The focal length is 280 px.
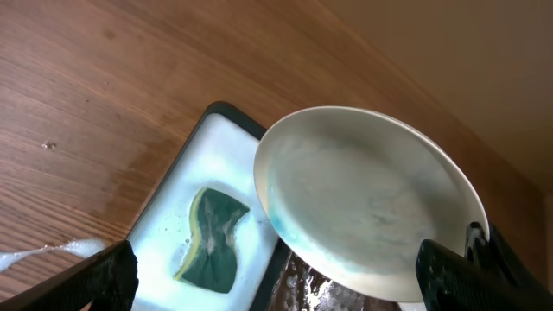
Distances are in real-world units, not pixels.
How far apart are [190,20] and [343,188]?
0.34 metres

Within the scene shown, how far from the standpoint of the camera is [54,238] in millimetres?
290

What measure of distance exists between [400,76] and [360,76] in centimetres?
12.7

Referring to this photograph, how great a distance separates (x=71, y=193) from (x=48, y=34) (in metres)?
0.19

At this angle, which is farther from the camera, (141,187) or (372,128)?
(141,187)

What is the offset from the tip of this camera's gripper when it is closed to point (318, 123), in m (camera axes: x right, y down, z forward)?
(0.031, -0.057, 0.107)

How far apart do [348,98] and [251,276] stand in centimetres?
35.7

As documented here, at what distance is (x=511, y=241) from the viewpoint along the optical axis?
0.73 meters

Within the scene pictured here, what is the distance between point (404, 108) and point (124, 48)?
21.31 inches

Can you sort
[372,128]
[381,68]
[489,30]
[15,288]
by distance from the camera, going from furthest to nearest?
[381,68] > [489,30] > [15,288] > [372,128]

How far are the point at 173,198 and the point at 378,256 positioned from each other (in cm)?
24.4

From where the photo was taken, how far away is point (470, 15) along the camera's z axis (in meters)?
0.48

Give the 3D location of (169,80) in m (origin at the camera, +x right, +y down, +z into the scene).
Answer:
(-0.145, -0.102, 0.378)

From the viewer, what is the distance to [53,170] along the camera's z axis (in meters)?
0.30

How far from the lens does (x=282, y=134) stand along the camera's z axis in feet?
0.72

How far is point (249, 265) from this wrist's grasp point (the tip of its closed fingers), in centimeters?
30.2

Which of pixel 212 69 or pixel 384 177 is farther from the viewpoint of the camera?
pixel 212 69

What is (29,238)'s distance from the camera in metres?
0.28

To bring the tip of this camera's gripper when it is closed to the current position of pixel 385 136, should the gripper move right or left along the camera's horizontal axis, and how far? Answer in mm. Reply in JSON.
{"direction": "right", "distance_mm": 72}

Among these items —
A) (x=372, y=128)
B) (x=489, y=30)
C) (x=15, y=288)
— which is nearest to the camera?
(x=372, y=128)

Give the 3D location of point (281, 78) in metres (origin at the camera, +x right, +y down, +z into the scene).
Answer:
(0.007, -0.130, 0.469)

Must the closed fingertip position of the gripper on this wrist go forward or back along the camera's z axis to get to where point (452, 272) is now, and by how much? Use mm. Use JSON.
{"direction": "back", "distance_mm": 19}

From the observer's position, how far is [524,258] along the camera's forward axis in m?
0.74

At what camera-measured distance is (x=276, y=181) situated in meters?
0.25

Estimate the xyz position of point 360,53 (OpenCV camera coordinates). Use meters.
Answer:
(0.172, -0.210, 0.576)

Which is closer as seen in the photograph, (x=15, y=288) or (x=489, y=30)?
(x=15, y=288)

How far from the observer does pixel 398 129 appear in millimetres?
173
